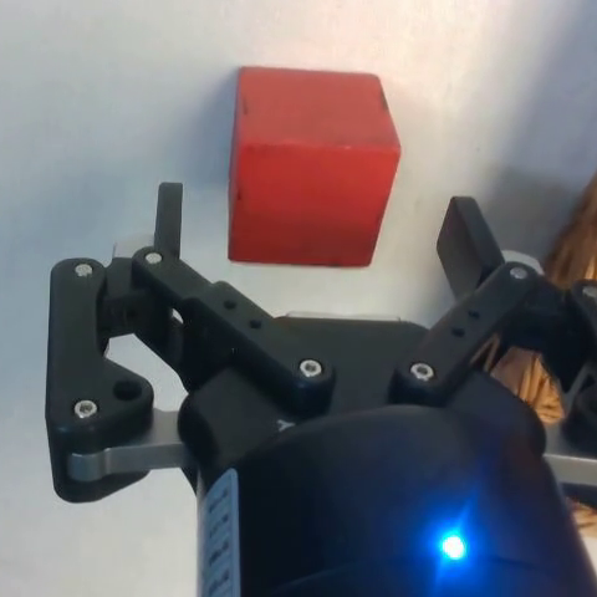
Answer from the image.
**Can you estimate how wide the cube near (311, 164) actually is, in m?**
Probably around 0.051 m.

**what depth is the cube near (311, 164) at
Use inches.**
9.1 in or so.

